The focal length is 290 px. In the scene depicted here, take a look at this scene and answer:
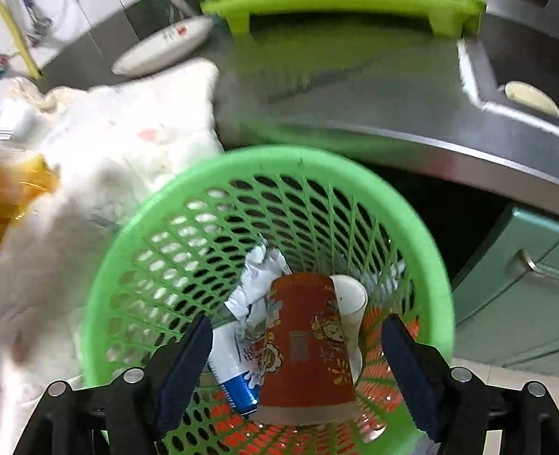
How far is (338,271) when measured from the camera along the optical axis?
30.7cm

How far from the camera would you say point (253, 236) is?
305mm

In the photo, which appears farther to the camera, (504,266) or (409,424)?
(504,266)

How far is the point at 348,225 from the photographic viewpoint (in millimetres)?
238

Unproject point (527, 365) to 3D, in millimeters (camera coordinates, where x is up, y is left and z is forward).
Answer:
(-321, -594, 432)

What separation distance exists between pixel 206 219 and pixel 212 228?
14 mm

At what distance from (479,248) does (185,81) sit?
33.5cm

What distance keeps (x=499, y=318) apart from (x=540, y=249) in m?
0.192

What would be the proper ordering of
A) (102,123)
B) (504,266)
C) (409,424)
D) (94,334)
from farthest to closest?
(102,123) → (504,266) → (94,334) → (409,424)

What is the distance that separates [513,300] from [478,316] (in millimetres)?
83

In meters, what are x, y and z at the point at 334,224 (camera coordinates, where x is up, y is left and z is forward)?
(0.003, -0.049, 0.251)

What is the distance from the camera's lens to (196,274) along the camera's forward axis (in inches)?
11.95

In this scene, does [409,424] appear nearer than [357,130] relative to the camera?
Yes

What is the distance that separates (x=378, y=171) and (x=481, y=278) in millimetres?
184

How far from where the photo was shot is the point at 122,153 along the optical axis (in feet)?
0.741

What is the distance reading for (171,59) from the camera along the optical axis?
348 mm

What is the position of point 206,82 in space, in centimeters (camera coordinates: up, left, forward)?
(13.0, 6.7, 23.0)

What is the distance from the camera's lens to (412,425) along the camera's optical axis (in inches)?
4.28

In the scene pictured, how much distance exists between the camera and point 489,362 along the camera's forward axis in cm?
49.9

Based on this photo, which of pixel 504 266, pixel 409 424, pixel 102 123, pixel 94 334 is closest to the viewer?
pixel 409 424

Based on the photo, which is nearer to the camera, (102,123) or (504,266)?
(504,266)

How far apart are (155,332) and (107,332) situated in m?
0.063

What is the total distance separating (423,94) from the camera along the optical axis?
0.642 feet
